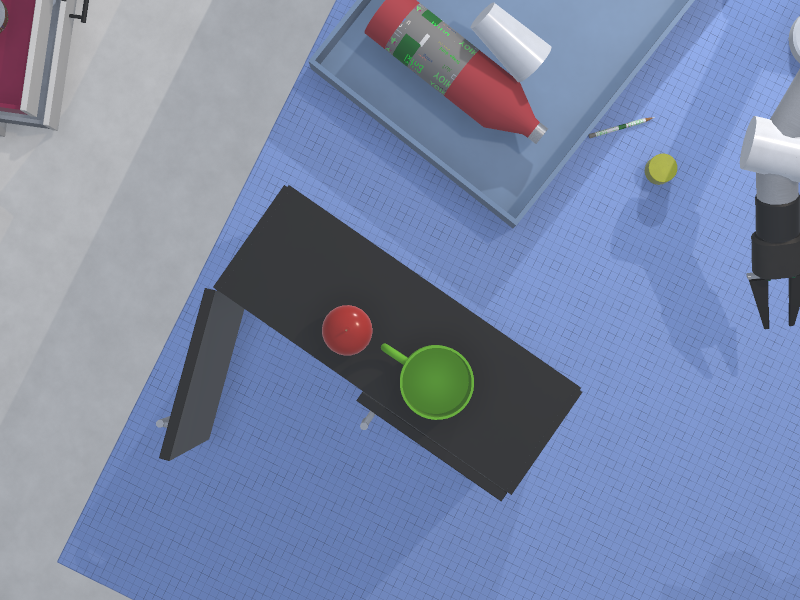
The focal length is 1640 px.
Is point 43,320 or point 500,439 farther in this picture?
point 43,320

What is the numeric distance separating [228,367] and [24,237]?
41.74 inches

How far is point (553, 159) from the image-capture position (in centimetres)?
253.9

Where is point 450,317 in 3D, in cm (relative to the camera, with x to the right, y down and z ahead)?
(6.5, 2.2, 209.7)

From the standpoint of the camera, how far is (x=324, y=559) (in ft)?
8.297

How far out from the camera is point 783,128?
2.186m

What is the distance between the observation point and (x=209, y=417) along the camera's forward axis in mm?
2446

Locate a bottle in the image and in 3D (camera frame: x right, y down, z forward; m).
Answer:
[454, 67], at (0.082, -0.348, 2.454)

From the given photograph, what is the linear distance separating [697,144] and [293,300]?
78.4 centimetres

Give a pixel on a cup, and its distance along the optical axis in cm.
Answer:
(510,41), 242.4 cm

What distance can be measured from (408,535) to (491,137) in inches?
24.77

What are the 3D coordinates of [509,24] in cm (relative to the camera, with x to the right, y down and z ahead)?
(16.2, -40.8, 242.4)

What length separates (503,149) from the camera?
2.539 m

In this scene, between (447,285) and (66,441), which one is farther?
(66,441)

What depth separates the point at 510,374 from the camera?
2.095 meters

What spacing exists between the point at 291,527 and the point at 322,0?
4.370ft

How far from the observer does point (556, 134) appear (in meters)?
2.539

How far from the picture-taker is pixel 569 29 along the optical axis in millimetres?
2543

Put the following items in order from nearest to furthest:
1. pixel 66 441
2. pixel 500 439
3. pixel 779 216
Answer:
pixel 500 439, pixel 779 216, pixel 66 441
